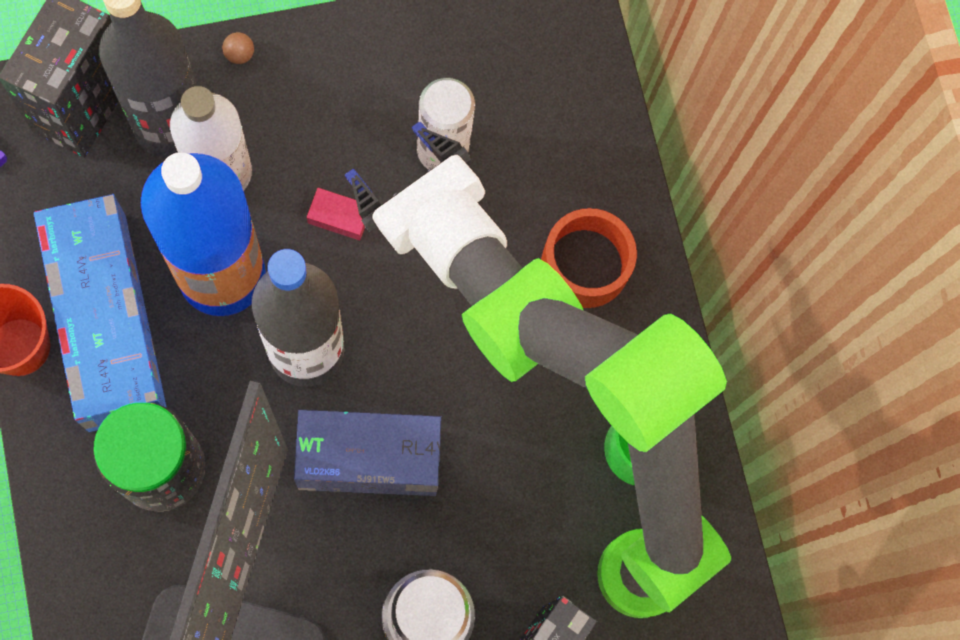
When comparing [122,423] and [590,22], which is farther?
[590,22]

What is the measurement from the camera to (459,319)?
1527 millimetres

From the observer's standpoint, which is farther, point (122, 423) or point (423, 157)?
point (423, 157)

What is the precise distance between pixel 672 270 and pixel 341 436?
0.391m

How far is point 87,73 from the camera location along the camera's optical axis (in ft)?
4.743

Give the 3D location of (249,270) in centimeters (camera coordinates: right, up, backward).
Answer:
(-21.9, 4.7, -142.6)

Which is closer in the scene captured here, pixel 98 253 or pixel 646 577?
pixel 646 577

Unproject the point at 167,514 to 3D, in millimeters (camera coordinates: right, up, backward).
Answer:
(-304, -189, -1462)

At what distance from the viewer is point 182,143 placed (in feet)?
4.629

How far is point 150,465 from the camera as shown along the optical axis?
1336 millimetres

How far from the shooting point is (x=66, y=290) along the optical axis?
1.440m

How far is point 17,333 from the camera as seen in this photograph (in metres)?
1.493

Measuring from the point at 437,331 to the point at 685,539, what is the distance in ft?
1.390

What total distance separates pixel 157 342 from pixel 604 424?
0.455 m

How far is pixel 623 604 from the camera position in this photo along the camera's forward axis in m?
1.433

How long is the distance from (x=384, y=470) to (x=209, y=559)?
1.134ft

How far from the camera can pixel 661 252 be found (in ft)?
5.107
